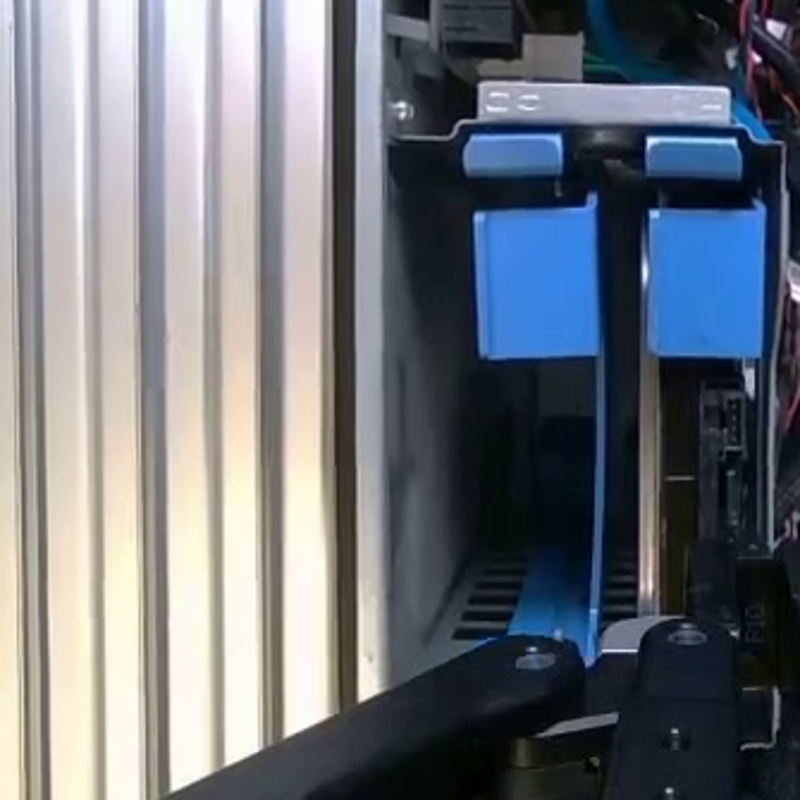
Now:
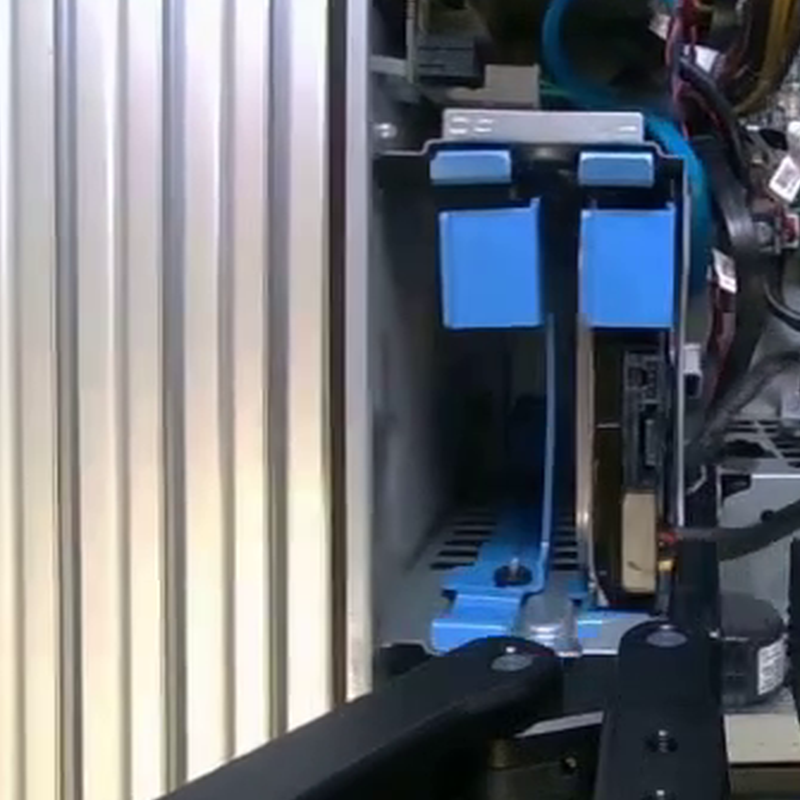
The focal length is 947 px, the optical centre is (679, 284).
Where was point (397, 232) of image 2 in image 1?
[417, 238]
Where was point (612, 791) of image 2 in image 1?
on the gripper
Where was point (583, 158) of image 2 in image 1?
[651, 144]
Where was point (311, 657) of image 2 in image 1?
[311, 715]
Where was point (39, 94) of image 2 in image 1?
out of view
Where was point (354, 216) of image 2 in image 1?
[366, 217]
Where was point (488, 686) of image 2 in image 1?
on the gripper
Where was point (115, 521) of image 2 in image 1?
[88, 562]
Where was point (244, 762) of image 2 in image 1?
on the gripper
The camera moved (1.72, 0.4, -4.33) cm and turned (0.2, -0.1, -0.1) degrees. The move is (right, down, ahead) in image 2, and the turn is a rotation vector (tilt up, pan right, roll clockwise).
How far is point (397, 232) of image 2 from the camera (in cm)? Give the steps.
Match in image 1: (417, 238)
Lens distortion: small
Corrected for the turn = (417, 238) rotated by (-0.2, 0.1, 0.1) degrees = (419, 241)
Shift in x = 419 − 397 = 22 px
Pixels from centre = 419 − 679 = -260 px
Depth = (focal length × move right − pixels from centre × move ahead) / shift = (947 × 1.72 − (-260) × (-4.33)) / 22 = (1628.84 − 1125.8) / 22 = 503.04 / 22 = 22.9 cm
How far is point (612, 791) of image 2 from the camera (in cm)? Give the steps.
Match in image 1: it moves with the camera, so can't triangulate
Depth by eye ≈ 8.3 cm
